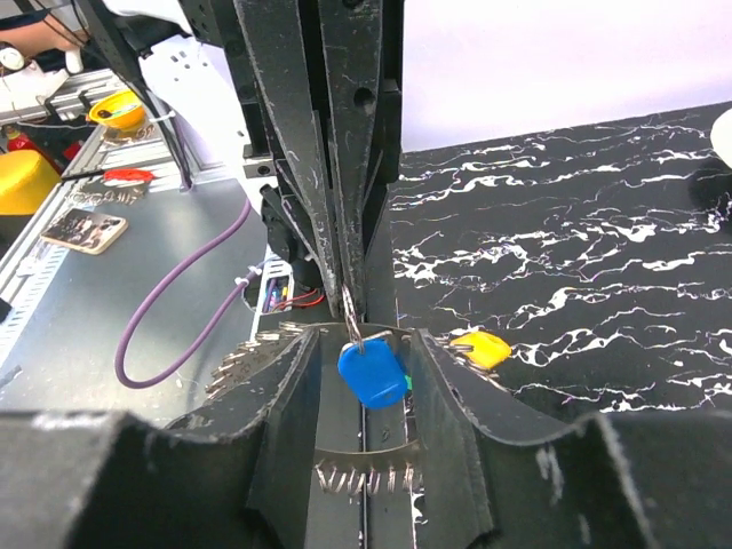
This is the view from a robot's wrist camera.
Depth to the blue key, please. No need to be exact. Spell it out. Answer: seventeen centimetres
